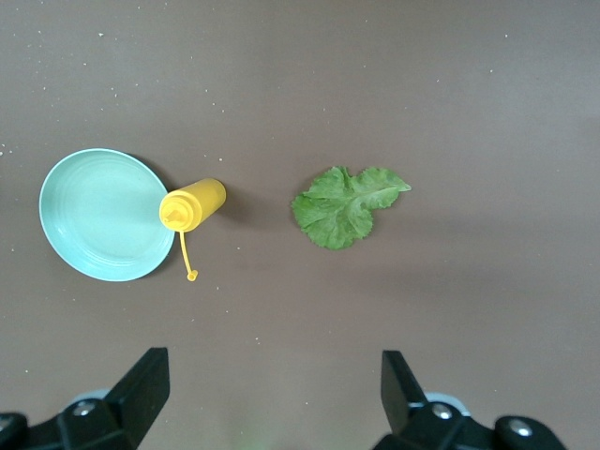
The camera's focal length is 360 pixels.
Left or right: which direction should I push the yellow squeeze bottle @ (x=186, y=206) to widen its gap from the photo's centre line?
Left
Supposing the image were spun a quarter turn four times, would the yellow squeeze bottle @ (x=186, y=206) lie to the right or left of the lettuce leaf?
Left
